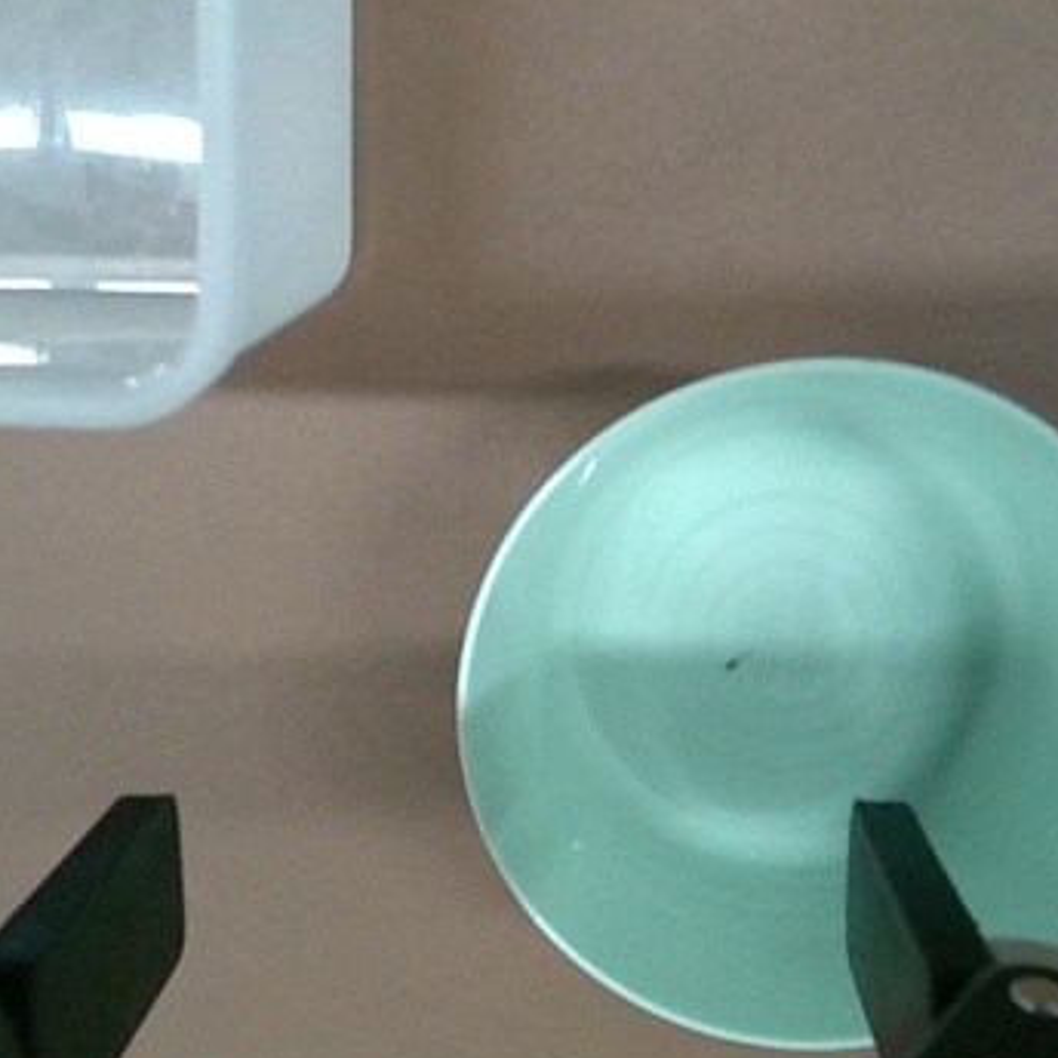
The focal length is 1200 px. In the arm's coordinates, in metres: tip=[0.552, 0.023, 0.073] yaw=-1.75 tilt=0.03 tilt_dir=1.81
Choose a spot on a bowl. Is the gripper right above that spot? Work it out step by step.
Bowl: at (813, 588)
Where the gripper would land: (544, 717)
Gap right in the image ≈ 0.053 m
Gap up in the image ≈ 0.021 m
Image right, in the arm's axes = (cos(yaw), sin(yaw)) = (cos(-1.75), sin(-1.75)) = (-0.178, -0.984)
Image up, in the arm's axes = (-sin(yaw), cos(yaw)) = (0.984, -0.178)
Move = gap right × image right + gap up × image up = 0.053 × (-0.178, -0.984) + 0.021 × (0.984, -0.178) = (0.011, -0.056) m
Goal = tip + move = (0.552, 0.023) + (0.011, -0.056) = (0.563, -0.033) m
Distance to move = √(0.011² + (-0.056)²) = 0.057 m
Lined up (within 0.02 m)? 0.057 ≥ 0.02, so no
